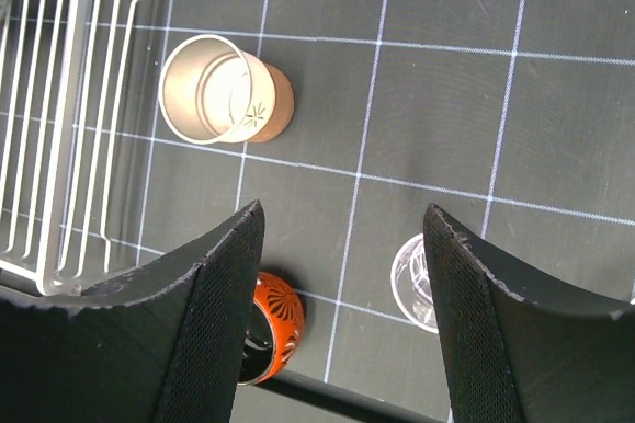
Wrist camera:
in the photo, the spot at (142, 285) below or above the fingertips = Below.
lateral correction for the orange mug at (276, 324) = Left.
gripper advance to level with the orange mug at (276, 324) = 2.8 centimeters.
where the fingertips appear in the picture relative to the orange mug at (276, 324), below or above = Above.
